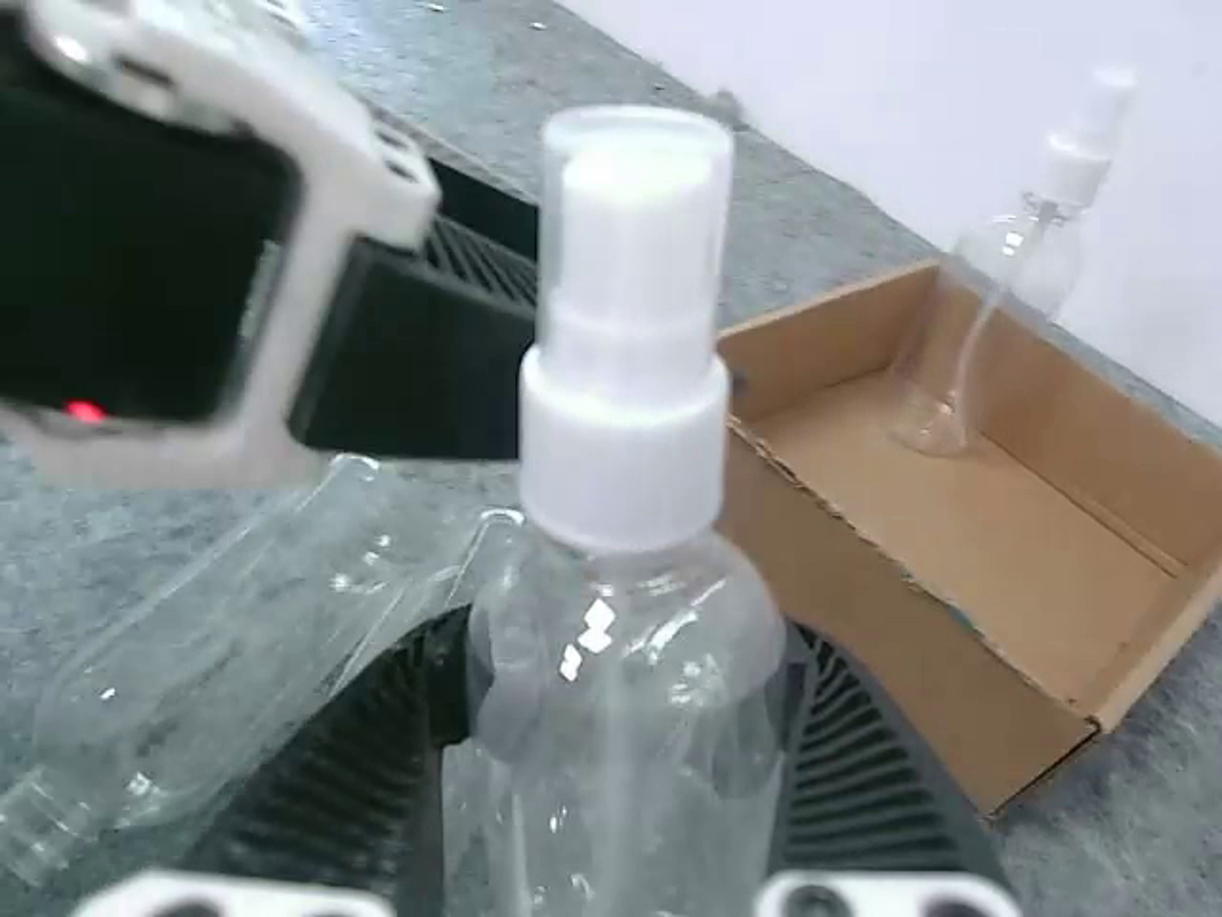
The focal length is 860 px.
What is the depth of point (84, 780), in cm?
19.3
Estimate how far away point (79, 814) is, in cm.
18.8
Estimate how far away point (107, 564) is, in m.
0.233
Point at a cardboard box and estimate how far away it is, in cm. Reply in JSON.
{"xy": [1016, 583], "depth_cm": 30.8}
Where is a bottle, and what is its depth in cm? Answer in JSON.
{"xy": [1024, 256], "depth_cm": 29.8}
